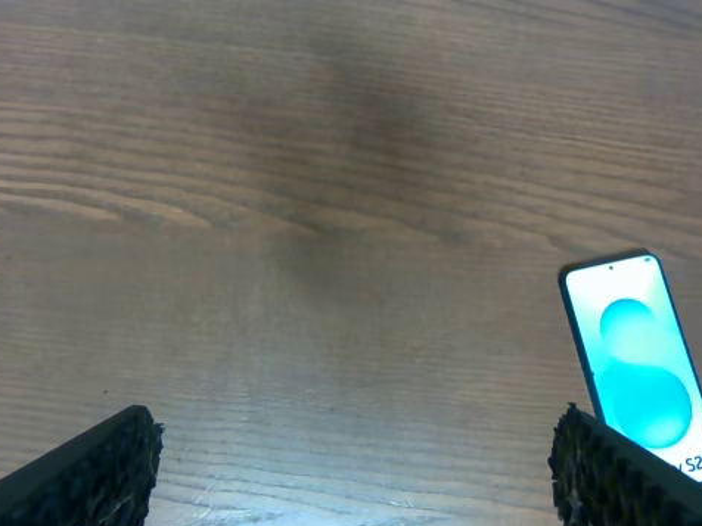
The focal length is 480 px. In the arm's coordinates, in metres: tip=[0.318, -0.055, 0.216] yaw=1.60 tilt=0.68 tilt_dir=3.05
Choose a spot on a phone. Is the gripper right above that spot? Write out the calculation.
Phone: pixel (646, 395)
Where the gripper would land: (323, 392)
Error right in the image ≈ 0.217 m
Error up in the image ≈ -0.001 m
Image right, in the arm's axes = (cos(yaw), sin(yaw)) = (cos(1.60), sin(1.60)) = (-0.029, 1.000)
Image up, in the arm's axes = (-sin(yaw), cos(yaw)) = (-1.000, -0.029)
Move = error right · image right + error up · image up = 0.217 · (-0.029, 1.000) + (-0.001) · (-1.000, -0.029) = (-0.005, 0.217) m
New position = tip + move = (0.318, -0.055) + (-0.005, 0.217) = (0.313, 0.162) m
Distance to move = √((-0.005)² + 0.217²) = 0.217 m
Lined up (within 0.02 m)? 0.217 ≥ 0.02, so no
